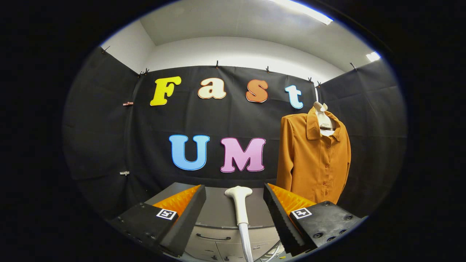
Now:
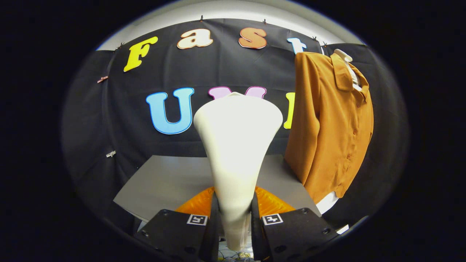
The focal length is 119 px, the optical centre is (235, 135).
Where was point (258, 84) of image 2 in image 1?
[259, 135]
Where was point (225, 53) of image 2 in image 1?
[235, 107]
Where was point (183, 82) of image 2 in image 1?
[201, 130]
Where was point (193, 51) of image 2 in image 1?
[211, 102]
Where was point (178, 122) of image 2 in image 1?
[194, 161]
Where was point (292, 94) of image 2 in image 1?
hidden
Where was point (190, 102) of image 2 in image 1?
[206, 147]
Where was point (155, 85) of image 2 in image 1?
[178, 127]
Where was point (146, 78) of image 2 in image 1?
[170, 119]
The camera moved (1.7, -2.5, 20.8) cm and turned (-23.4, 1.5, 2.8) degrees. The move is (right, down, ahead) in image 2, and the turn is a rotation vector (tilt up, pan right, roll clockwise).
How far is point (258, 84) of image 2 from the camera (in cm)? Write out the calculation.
Match in image 1: (259, 135)
Lens distortion: too large to triangulate
Depth by eye ≈ 74.2 cm
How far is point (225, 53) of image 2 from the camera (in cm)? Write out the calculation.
Match in image 1: (235, 107)
Lens distortion: too large to triangulate
Depth by eye ≈ 60.4 cm
